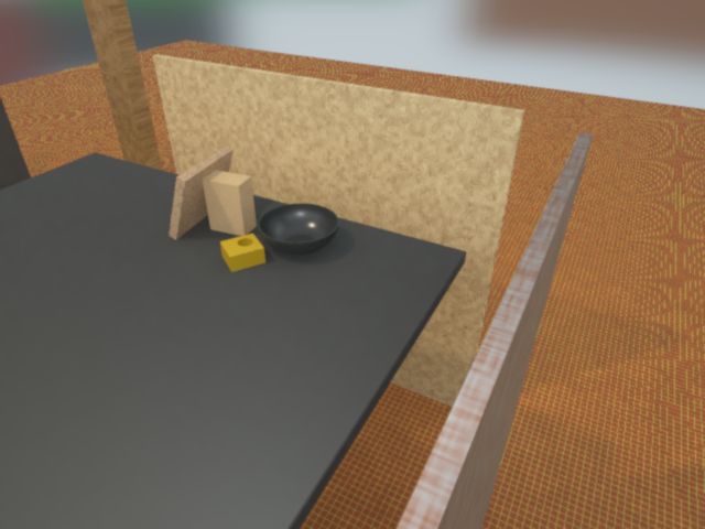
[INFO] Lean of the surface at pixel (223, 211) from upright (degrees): 0°
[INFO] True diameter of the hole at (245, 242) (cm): 2.9 centimeters
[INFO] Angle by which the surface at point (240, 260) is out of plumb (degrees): 1°
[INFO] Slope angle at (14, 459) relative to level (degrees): 0°
